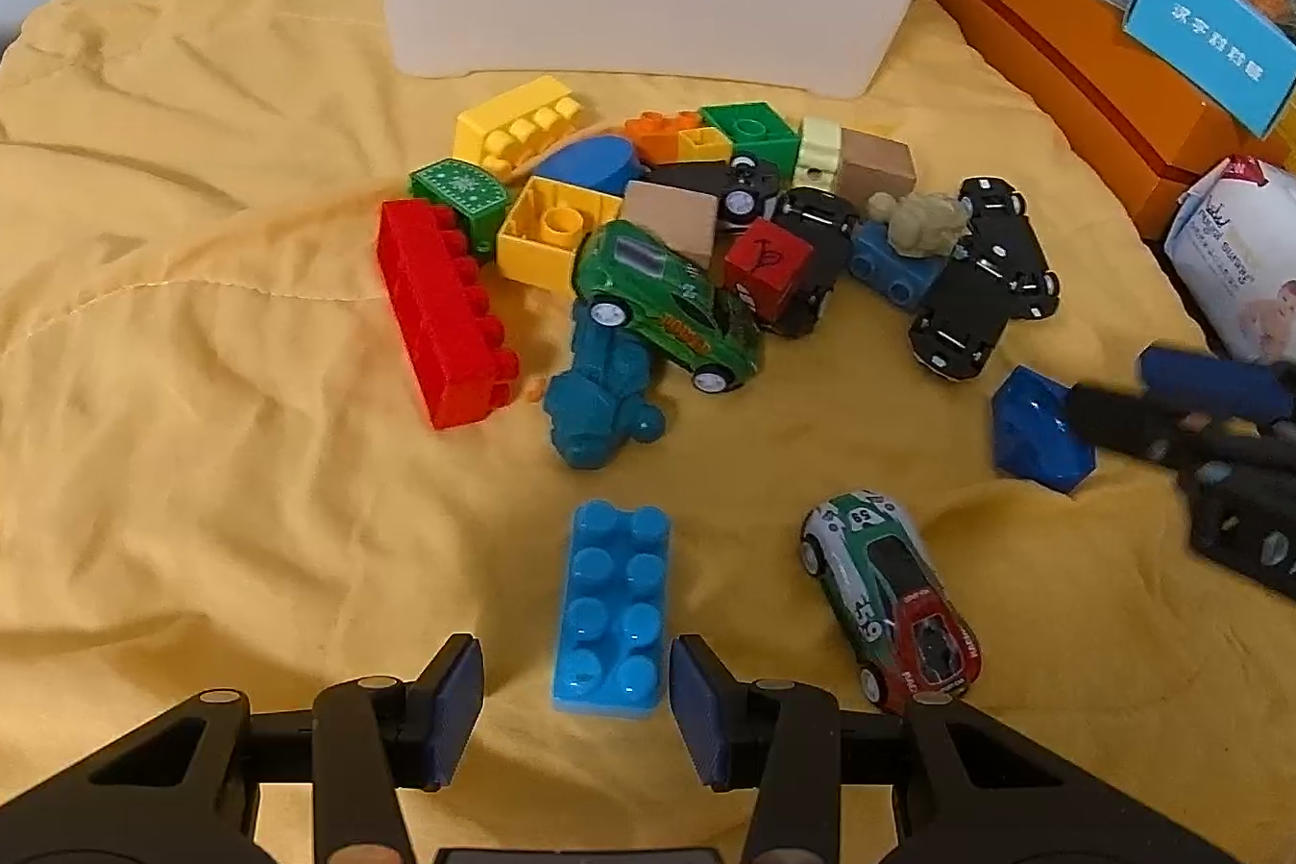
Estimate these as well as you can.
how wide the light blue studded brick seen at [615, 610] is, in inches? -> 0.9 in
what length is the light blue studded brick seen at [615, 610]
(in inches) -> 1.9 in
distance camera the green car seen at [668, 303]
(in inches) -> 7.4 in
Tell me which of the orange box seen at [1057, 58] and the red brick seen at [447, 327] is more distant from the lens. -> The orange box
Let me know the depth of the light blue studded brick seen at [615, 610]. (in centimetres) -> 15.9 cm
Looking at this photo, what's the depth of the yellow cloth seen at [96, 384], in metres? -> 0.194 m
